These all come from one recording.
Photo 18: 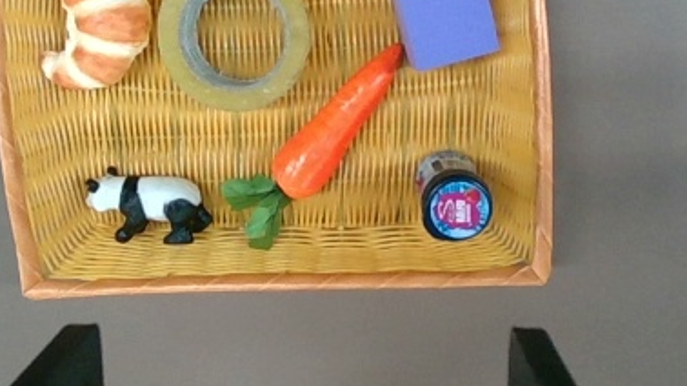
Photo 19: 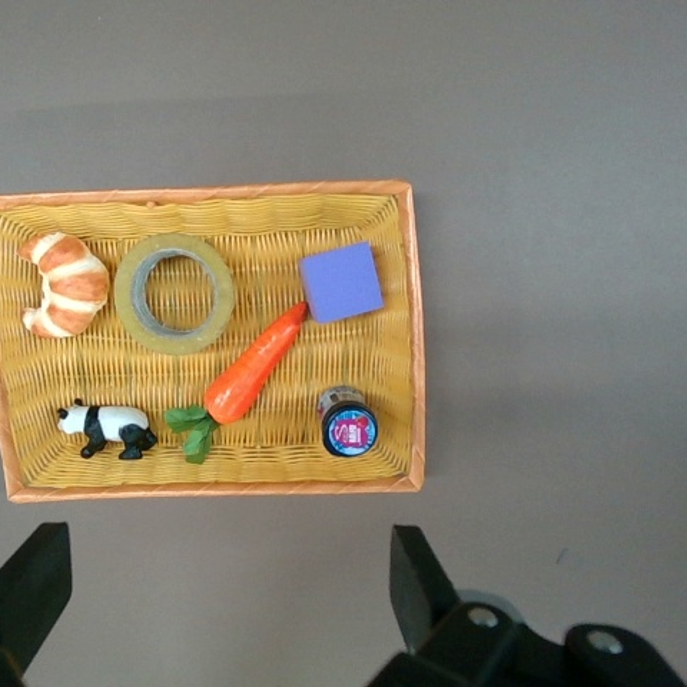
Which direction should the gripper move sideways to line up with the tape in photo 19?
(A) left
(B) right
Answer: (A) left
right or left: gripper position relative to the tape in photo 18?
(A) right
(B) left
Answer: (A) right
